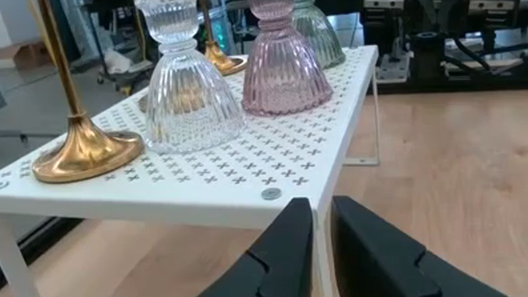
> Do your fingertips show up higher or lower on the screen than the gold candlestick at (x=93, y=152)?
Lower
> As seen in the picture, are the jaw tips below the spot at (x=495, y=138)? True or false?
True
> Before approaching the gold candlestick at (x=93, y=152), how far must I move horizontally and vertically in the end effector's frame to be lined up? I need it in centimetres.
11.8 cm left and 4.0 cm down
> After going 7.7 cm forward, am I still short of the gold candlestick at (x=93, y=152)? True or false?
True
